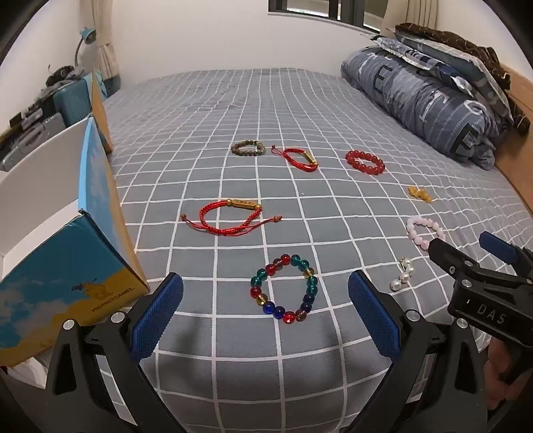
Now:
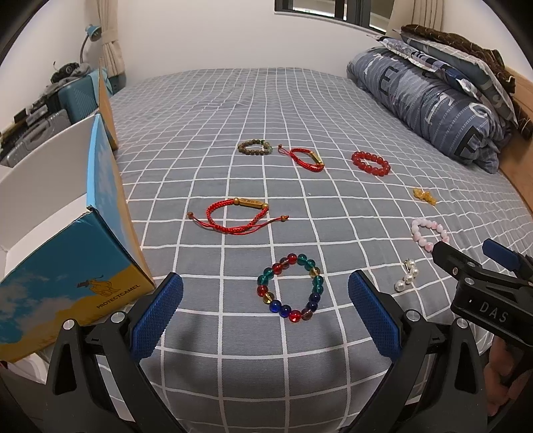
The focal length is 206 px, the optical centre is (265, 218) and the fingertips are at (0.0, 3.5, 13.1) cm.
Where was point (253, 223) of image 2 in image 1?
[246, 225]
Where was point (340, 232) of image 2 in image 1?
[334, 232]
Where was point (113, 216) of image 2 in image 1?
[105, 220]
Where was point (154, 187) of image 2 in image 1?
[147, 190]
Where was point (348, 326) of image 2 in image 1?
[343, 327]
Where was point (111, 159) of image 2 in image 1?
[104, 162]
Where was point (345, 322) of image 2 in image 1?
[340, 323]
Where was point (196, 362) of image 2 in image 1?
[191, 365]
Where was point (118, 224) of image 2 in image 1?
[111, 227]
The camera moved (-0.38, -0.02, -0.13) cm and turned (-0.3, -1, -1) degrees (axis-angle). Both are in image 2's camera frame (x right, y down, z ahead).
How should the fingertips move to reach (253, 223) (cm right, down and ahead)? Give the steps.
Match in image 1: (246, 225)
Lens distortion: small
With the camera's turn undone = (246, 225) rotated by (0.3, 1, 1) degrees = (250, 224)
Disparity in x = 250 - 253 = -3 px, too small to triangulate
Depth by eye ≈ 22.5 cm
Right of the camera = (x - centre x) × depth / focal length = (253 - 265) × 22.5 / 206 = -1.3 cm
Down from the camera = (y - centre y) × depth / focal length = (223 - 218) × 22.5 / 206 = 0.5 cm
From the fingertips = (right, down, depth) - fingertips = (-1.3, 0.5, 22.5) - (0.0, 3.5, 13.1) = (-1.3, -3.0, 9.4) cm
Between the fingers? no
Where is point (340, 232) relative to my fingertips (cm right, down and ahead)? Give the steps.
Match in image 1: (334, 232)
Lens distortion: small
With the camera's turn undone = (334, 232) rotated by (0.3, 1, 1) degrees = (338, 232)
Disparity in x = 338 - 340 = -2 px, too small to triangulate
Depth by eye ≈ 22.4 cm
Right of the camera ≈ 8.6 cm
Down from the camera ≈ 1.6 cm
From the fingertips = (right, down, depth) - fingertips = (8.6, 1.6, 22.4) - (0.0, 3.5, 13.1) = (8.6, -1.9, 9.3) cm
Between the fingers? no
